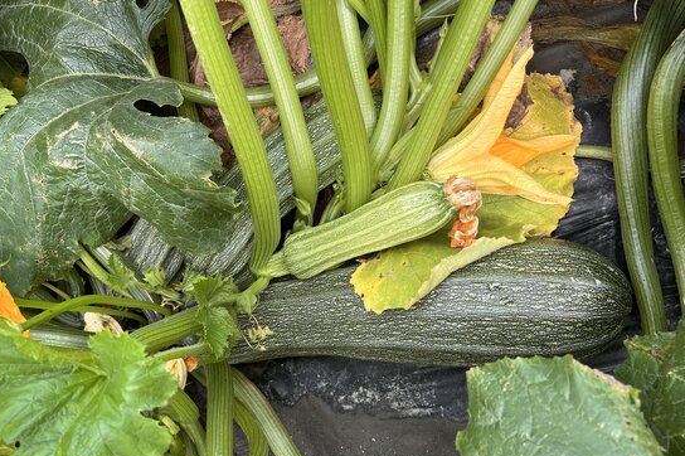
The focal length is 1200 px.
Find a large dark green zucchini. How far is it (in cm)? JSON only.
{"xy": [455, 314], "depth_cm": 103.6}
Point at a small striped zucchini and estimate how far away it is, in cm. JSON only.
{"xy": [373, 227], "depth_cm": 101.6}
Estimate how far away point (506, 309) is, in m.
1.025
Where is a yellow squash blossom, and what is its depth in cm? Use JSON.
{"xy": [498, 146], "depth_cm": 102.1}
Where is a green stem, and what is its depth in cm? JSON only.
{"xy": [668, 153], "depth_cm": 108.5}
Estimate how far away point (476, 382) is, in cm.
87.8
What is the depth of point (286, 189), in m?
1.088
